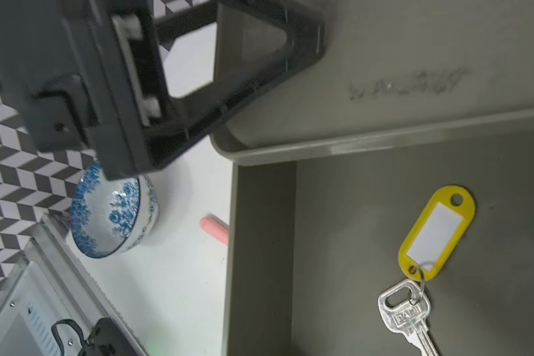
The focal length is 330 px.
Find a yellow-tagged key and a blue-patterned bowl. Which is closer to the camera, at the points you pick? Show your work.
Yellow-tagged key: at (442, 224), depth ≈ 19.7 cm
Blue-patterned bowl: at (115, 206), depth ≈ 45.2 cm
Compare the depths: 19.7 < 45.2
Closer: yellow-tagged key
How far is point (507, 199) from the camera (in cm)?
18.8
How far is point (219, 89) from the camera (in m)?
0.14
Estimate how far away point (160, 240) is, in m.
0.44
